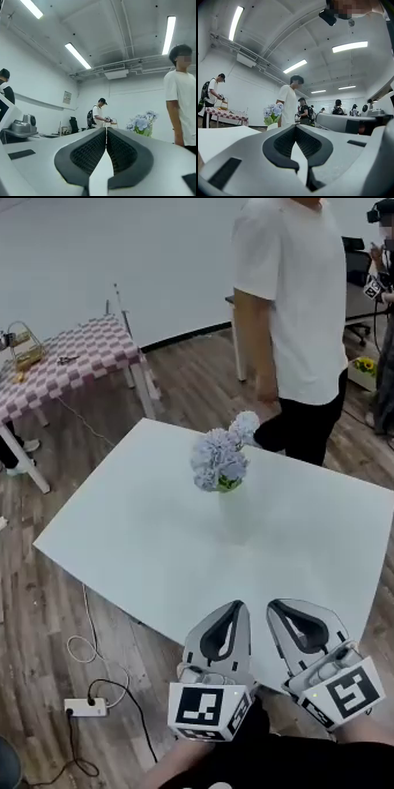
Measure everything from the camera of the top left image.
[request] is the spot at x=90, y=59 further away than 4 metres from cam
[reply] No.
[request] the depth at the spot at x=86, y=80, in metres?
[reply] 4.19
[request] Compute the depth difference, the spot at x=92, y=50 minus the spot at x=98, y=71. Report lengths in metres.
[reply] -0.68
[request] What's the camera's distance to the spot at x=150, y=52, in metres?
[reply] 2.45
